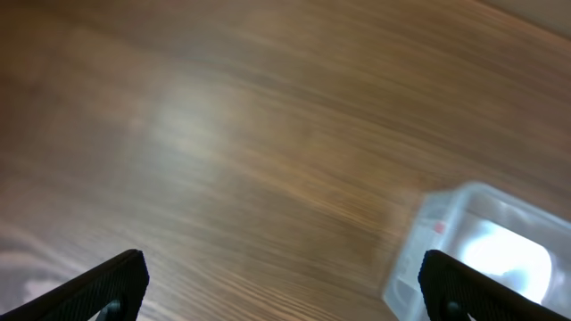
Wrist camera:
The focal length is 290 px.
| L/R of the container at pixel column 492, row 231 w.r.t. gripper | right |
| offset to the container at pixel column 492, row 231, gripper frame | right 0.289 m, down 0.192 m and forward 0.247 m |
